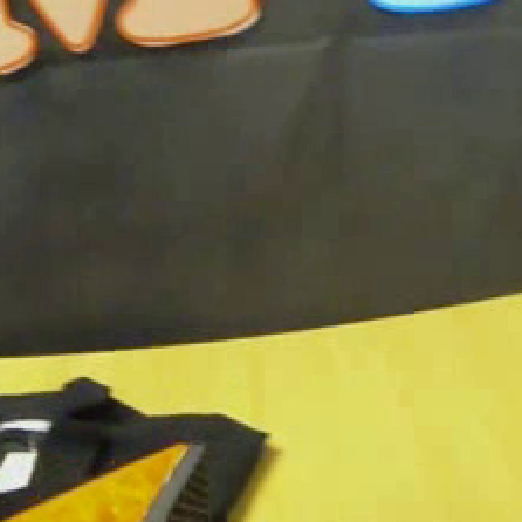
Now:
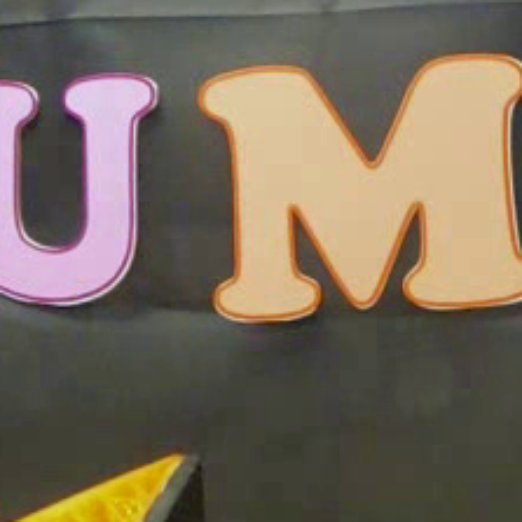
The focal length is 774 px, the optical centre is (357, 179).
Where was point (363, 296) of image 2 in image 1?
[79, 38]
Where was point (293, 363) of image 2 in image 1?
[20, 121]
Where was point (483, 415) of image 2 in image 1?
[210, 153]
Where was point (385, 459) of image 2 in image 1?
[119, 210]
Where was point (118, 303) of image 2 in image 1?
out of view
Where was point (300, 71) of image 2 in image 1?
out of view
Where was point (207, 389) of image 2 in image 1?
out of view
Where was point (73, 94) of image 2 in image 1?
out of view
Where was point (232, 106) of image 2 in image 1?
out of view
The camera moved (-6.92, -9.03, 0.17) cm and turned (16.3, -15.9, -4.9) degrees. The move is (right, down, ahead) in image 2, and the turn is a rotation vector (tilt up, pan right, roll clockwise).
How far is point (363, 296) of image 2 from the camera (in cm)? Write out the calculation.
In image 1: (79, 38)
Lens distortion: too large to triangulate
Estimated depth ≈ 79.0 cm
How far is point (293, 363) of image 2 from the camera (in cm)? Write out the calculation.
In image 1: (20, 121)
Lens distortion: too large to triangulate
Estimated depth ≈ 78.9 cm
